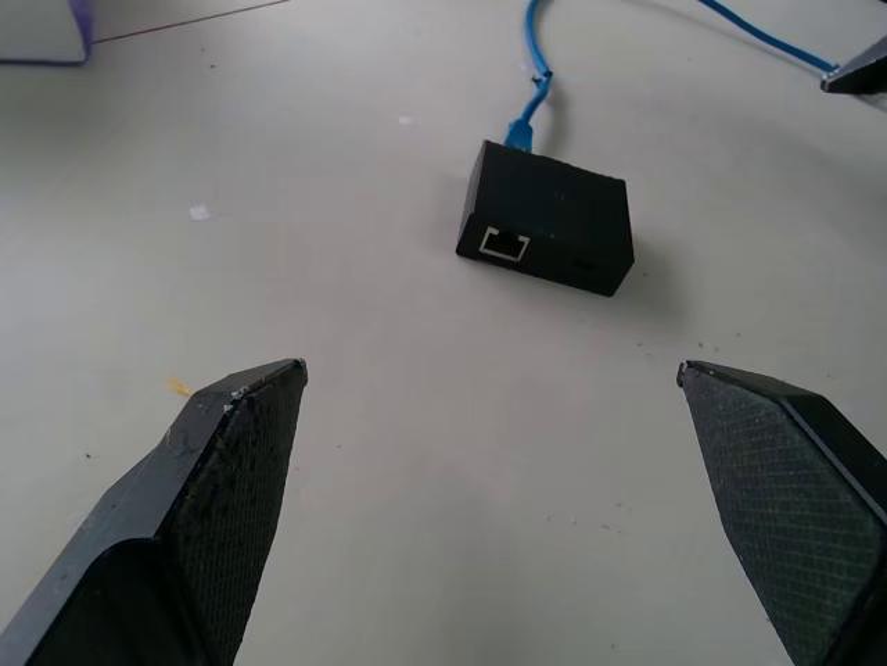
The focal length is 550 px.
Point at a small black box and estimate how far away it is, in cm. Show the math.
Position in the image: (543, 218)
Endpoints: (467, 196), (630, 241)
Span in the image = √((630 - 467)² + (241 - 196)²) = 169 px
Real span ≈ 6.3 cm
Distance from the camera = focal length × real span / span in the image = 550 × 6.3 / 169 = 20.5 cm
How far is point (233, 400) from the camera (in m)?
0.074
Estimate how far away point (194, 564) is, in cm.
6.2
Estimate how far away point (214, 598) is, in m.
0.065
